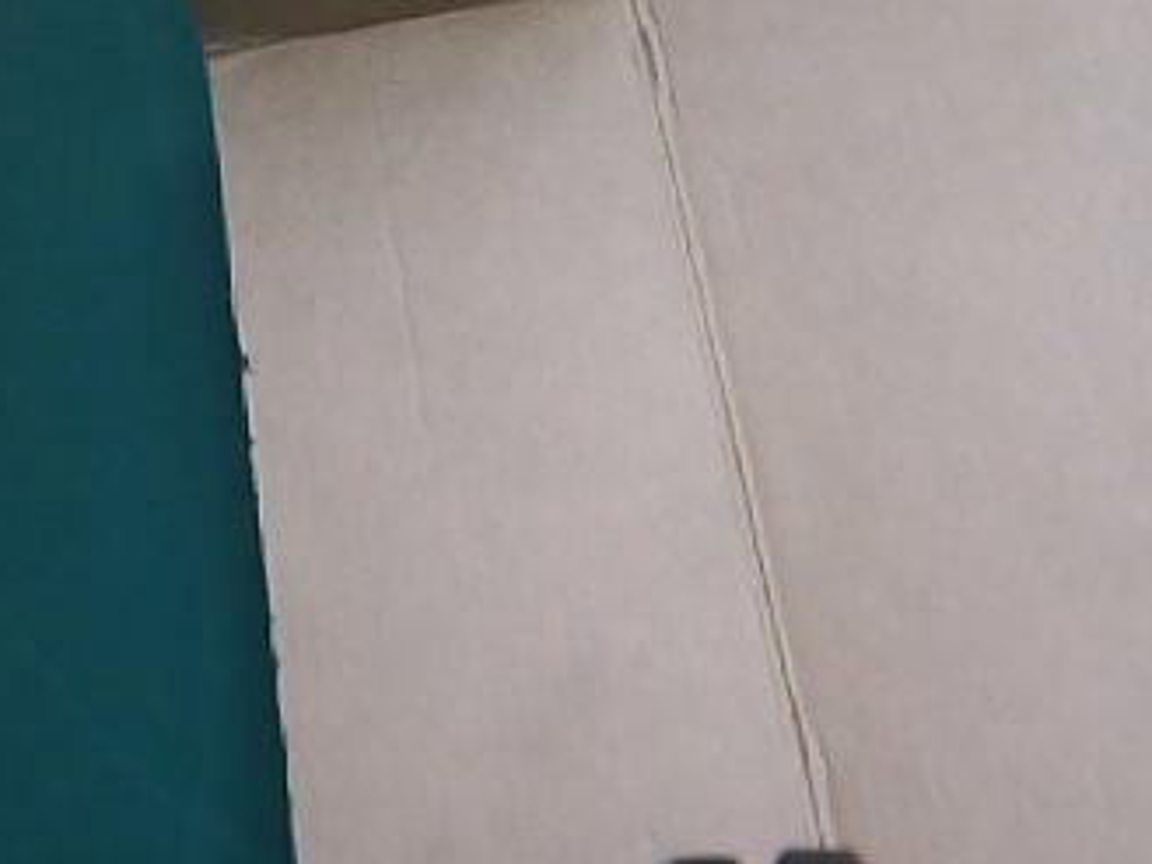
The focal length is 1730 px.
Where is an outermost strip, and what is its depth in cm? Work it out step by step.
Pixel: (488, 473)
Edges: (277, 648), (760, 594)
Size in pixels = sqrt((760 - 277)**2 + (648 - 594)**2) = 486 px
Actual size ~ 9.8 cm
Depth = focal length * actual size / size in pixels = 1730 * 9.8 / 486 = 34.9 cm
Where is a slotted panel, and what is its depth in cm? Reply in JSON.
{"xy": [1150, 473], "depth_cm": 33.8}
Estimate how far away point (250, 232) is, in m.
0.379
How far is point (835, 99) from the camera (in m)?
0.371
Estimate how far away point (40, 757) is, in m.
0.347
